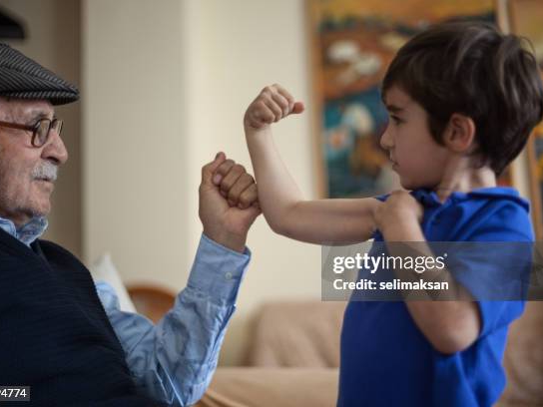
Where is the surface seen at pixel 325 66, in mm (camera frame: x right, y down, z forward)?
(284, -718, 3321)

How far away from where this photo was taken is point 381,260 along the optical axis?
0.93 m

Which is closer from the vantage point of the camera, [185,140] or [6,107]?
[6,107]

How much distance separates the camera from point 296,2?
3382 mm

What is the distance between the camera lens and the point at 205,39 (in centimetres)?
344

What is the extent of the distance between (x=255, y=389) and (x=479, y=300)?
49.4 inches

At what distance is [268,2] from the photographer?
340 cm

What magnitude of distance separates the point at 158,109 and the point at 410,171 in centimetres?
242

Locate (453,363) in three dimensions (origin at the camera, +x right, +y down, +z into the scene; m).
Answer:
(0.23, 0.21, 0.82)

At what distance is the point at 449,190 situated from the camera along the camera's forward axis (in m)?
0.93

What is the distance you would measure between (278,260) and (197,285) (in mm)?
2002

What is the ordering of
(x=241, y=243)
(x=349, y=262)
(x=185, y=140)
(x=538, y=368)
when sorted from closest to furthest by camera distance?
(x=349, y=262), (x=241, y=243), (x=538, y=368), (x=185, y=140)

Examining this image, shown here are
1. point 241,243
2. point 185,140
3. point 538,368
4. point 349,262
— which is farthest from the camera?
point 185,140

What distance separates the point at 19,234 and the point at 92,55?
2302 millimetres

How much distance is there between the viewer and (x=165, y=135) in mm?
3178

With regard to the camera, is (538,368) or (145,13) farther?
(145,13)

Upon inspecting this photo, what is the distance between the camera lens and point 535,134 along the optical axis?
300 cm

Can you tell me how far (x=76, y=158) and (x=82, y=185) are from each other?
15 centimetres

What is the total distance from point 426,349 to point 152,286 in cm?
225

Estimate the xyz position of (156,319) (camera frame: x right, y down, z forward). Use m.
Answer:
(-0.51, 0.52, 2.81)

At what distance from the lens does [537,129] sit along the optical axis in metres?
3.01

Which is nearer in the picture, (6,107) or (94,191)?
(6,107)

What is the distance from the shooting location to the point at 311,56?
3.33 meters
